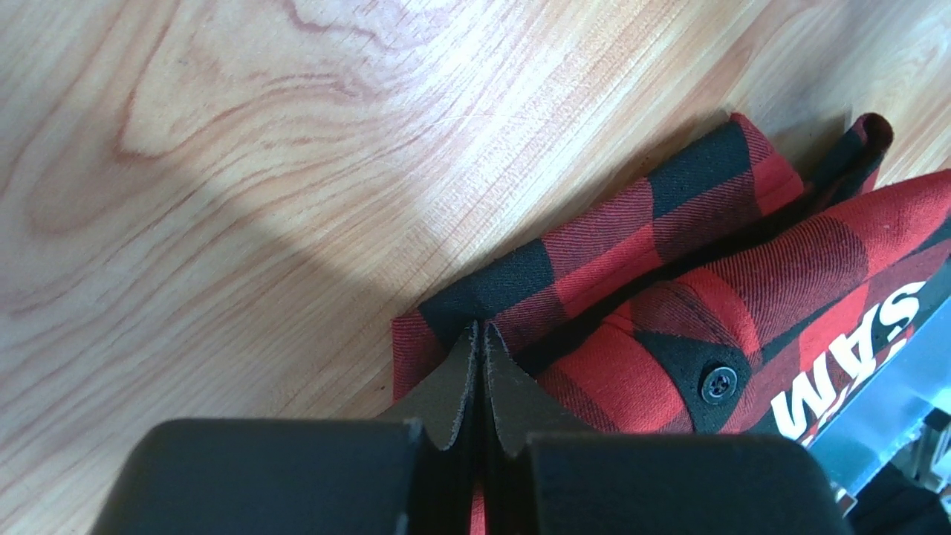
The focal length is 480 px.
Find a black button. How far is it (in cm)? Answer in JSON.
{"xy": [718, 387], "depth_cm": 13.3}
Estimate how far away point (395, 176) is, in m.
0.12
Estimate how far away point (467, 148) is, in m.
0.12
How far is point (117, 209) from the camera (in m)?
0.09
